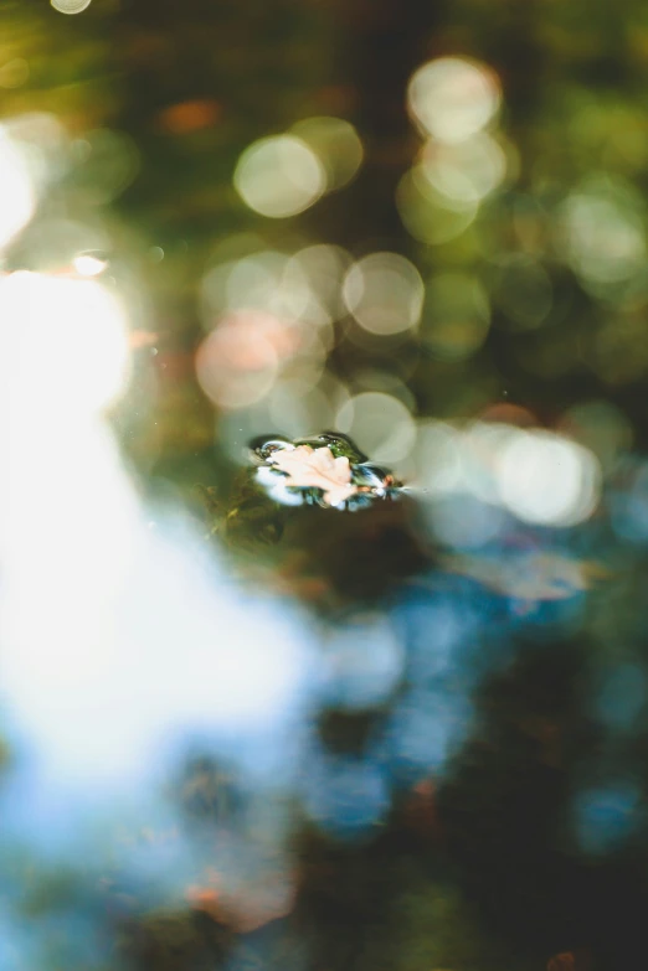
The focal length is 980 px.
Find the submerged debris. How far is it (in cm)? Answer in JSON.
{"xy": [320, 473], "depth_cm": 57.5}
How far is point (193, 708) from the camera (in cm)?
51.7
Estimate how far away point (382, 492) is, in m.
0.569
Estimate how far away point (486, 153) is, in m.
0.684
